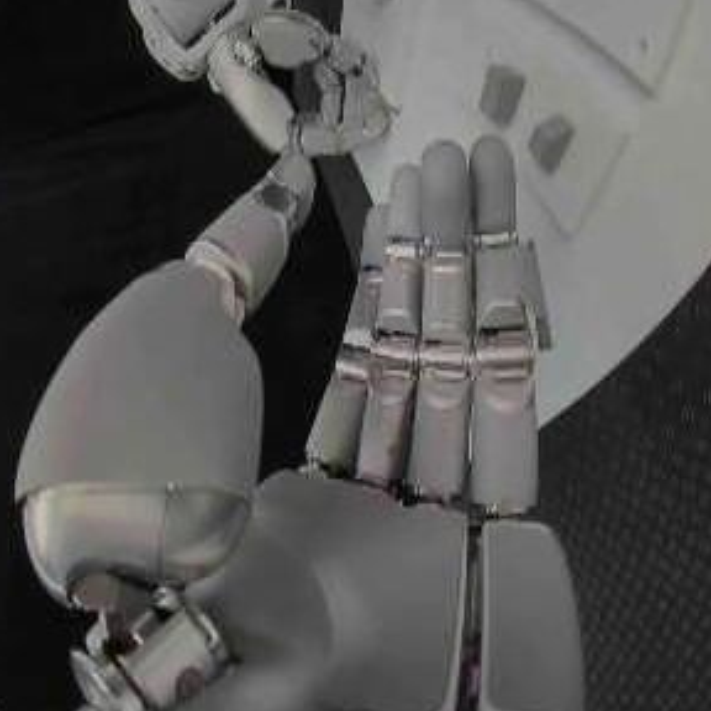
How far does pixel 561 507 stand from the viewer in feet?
0.637

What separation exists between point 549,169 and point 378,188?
252 mm

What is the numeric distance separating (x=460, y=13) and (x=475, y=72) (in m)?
0.036

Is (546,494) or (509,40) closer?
(509,40)

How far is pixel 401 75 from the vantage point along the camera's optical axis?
10.12 inches

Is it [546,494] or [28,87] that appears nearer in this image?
[546,494]

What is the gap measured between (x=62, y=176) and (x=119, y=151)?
0.278 meters

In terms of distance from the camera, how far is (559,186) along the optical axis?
145 mm

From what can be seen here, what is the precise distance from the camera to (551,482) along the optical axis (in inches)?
7.95

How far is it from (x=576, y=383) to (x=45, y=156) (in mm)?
1868

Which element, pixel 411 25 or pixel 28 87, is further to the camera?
pixel 28 87

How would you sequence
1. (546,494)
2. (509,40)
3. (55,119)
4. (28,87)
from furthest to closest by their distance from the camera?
(55,119)
(28,87)
(546,494)
(509,40)

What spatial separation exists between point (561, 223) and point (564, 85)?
0.175 feet

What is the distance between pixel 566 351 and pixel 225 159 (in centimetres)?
131.8

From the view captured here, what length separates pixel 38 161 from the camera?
97.2 centimetres

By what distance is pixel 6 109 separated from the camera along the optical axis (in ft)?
2.507

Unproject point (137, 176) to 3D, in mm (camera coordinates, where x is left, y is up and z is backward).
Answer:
(844, 545, -1051)

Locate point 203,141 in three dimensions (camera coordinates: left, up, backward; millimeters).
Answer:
(613, 700, -1174)

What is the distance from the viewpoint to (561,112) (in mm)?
131

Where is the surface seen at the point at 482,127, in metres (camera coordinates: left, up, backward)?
(-0.085, 0.111, -0.189)

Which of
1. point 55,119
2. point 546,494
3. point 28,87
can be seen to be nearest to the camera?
point 546,494

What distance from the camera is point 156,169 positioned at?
1.082 m

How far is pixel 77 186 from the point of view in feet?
3.225
